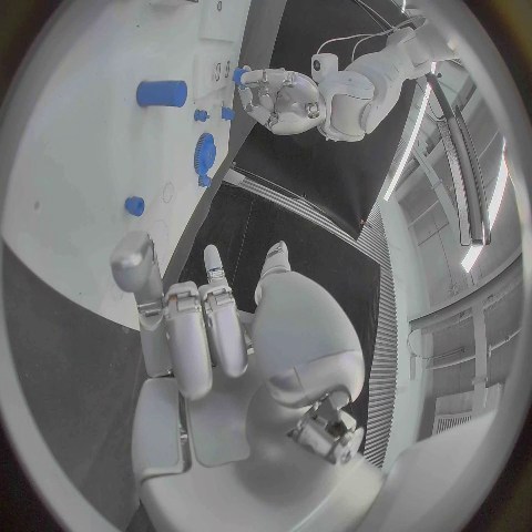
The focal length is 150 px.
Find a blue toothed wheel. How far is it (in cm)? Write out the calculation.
Location: (205, 150)
Opposite edges: (205, 133), (205, 186)
Size in pixels = 186 - 133 = 53 px
True size: about 8.0 cm
Depth = focal length * true size / size in pixels = 150 * 8.0 / 53 = 22.6 cm
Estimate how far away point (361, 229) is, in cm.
110.9
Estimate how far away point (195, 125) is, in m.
0.177
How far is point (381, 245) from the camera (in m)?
1.228
